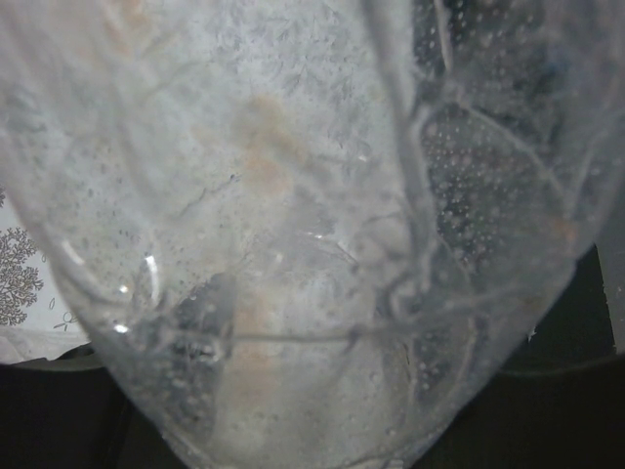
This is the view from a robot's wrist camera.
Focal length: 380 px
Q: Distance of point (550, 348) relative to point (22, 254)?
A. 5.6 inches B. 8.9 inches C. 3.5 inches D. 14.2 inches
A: D. 14.2 inches
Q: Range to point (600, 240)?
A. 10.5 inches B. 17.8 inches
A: A. 10.5 inches
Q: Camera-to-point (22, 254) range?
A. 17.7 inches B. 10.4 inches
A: B. 10.4 inches
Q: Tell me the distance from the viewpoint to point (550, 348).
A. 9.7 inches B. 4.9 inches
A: A. 9.7 inches
